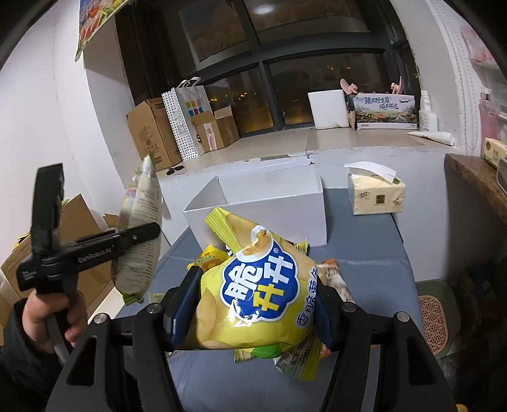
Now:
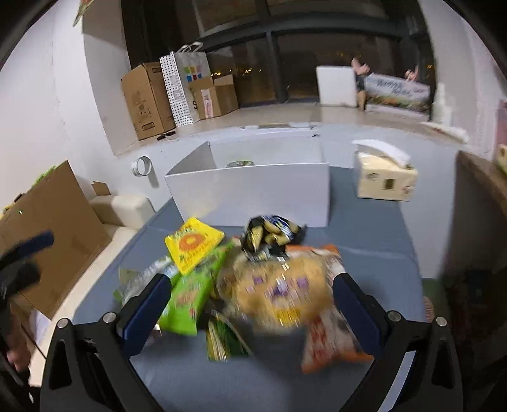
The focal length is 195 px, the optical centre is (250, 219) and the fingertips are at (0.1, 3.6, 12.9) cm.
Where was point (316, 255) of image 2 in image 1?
[317, 269]
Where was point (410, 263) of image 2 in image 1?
[401, 267]
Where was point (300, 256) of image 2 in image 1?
[305, 271]
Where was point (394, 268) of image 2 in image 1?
[387, 274]
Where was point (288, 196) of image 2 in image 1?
[291, 223]
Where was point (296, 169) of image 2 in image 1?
[295, 200]
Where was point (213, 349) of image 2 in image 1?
[239, 351]
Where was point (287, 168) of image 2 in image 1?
[288, 200]
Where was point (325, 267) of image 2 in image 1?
[326, 278]
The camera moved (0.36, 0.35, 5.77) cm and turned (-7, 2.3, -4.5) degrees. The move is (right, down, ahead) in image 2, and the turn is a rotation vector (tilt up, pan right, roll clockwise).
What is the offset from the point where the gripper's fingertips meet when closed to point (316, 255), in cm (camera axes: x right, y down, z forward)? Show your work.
Match in image 1: (317, 269)
Lens distortion: too large to triangulate
Depth by eye ~ 21.6 cm
Right of the camera ~ 7.7 cm
Down from the camera ~ 4.2 cm
Offset = (right, down, depth) - fingertips = (7.7, 4.2, 21.6) - (0.1, 3.6, 12.9) = (7.6, 0.6, 8.7) cm
Between the fingers? no
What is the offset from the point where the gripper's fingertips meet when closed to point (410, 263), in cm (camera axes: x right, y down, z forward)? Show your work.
Match in image 1: (401, 267)
Lens distortion: too large to triangulate
Depth by eye ~ 22.2 cm
Right of the camera ~ 25.0 cm
Down from the camera ~ 6.9 cm
Offset = (right, down, depth) - fingertips = (25.0, 6.9, 22.2) - (0.1, 3.6, 12.9) = (24.9, 3.3, 9.3) cm
Between the fingers? no
